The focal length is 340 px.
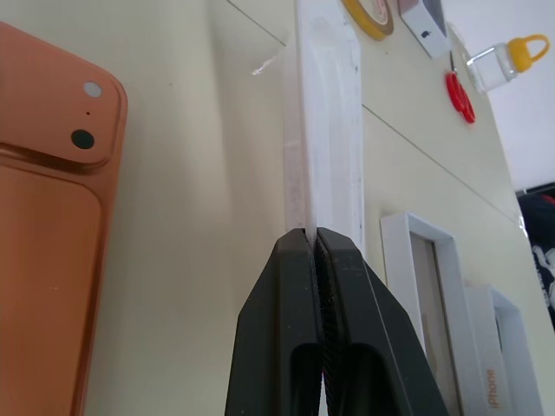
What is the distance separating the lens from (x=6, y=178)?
9.5cm

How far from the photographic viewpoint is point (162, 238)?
0.14m

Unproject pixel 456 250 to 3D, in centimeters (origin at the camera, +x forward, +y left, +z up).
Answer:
(30.9, -16.3, -3.8)

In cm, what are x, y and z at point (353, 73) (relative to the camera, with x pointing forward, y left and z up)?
(17.5, -3.9, 7.1)

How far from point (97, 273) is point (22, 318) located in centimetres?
2.2

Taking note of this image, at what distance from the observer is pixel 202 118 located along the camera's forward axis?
0.17 metres

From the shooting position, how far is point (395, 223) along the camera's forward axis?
0.25 metres

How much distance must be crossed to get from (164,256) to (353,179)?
0.312 feet

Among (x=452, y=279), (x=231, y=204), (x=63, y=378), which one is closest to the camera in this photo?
(x=63, y=378)

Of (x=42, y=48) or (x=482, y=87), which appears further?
(x=482, y=87)

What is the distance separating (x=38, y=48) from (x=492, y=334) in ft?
1.29

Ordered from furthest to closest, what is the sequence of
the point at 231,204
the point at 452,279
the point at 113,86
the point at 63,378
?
1. the point at 452,279
2. the point at 231,204
3. the point at 113,86
4. the point at 63,378

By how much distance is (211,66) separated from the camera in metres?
0.18

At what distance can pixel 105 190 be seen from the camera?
0.376 ft

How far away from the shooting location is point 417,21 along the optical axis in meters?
0.44

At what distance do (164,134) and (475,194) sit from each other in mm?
455

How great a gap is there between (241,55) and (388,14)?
265 mm

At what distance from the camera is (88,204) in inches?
4.27

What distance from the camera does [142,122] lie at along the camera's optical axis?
14.6cm

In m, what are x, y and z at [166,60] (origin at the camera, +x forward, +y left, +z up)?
(0.165, 0.054, 0.073)

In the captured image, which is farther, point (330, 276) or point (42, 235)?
point (42, 235)

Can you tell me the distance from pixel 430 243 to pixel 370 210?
9.5 cm

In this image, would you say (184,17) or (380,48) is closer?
(184,17)
